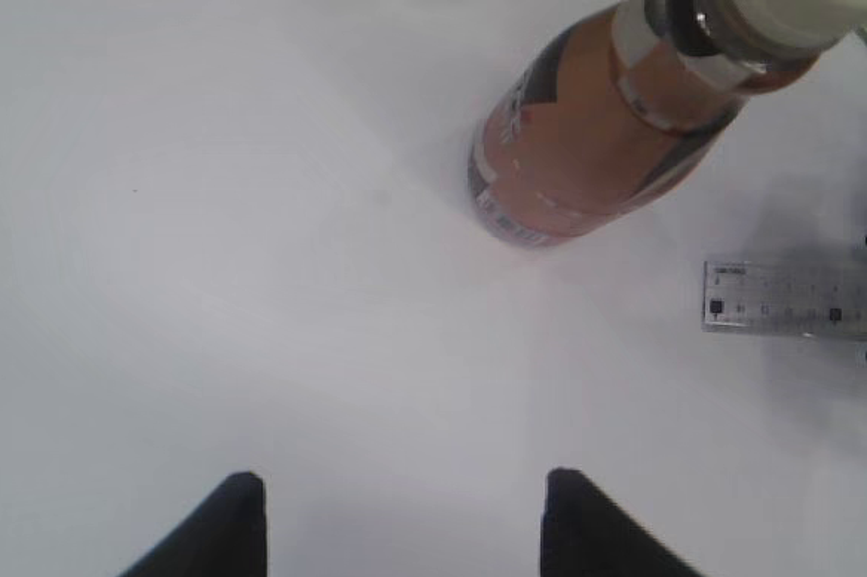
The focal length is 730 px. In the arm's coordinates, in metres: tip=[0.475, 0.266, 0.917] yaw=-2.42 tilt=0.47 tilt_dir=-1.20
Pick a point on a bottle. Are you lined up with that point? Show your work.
Bottle: pixel (615, 114)
Going straight down, the gripper lands at: (330, 448)
Gap right in the image ≈ 0.061 m
Gap up in the image ≈ 0.090 m
Image right, in the arm's axes = (cos(yaw), sin(yaw)) = (cos(-2.42), sin(-2.42)) = (-0.751, -0.661)
Image up, in the arm's axes = (-sin(yaw), cos(yaw)) = (0.661, -0.751)
Move = gap right * image right + gap up * image up = 0.061 * (-0.751, -0.661) + 0.090 * (0.661, -0.751) = (0.014, -0.108) m
New position = tip + move = (0.475, 0.266) + (0.014, -0.108) = (0.489, 0.158) m
Length of the move = sqrt(0.014^2 + (-0.108)^2) = 0.109 m
Lined up (within 0.02 m)? 0.109 >= 0.02, so no
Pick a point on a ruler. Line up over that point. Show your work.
Ruler: pixel (753, 297)
Going straight down, the gripper lands at: (330, 448)
Gap right in the image ≈ 0.168 m
Gap up in the image ≈ 0.060 m
Image right, in the arm's axes = (cos(yaw), sin(yaw)) = (cos(-2.42), sin(-2.42)) = (-0.751, -0.661)
Image up, in the arm's axes = (-sin(yaw), cos(yaw)) = (0.661, -0.751)
Move = gap right * image right + gap up * image up = 0.168 * (-0.751, -0.661) + 0.060 * (0.661, -0.751) = (-0.087, -0.156) m
New position = tip + move = (0.475, 0.266) + (-0.087, -0.156) = (0.388, 0.110) m
Length of the move = sqrt((-0.087)^2 + (-0.156)^2) = 0.179 m
Already lined up (within 0.02 m)? 0.179 >= 0.02, so no
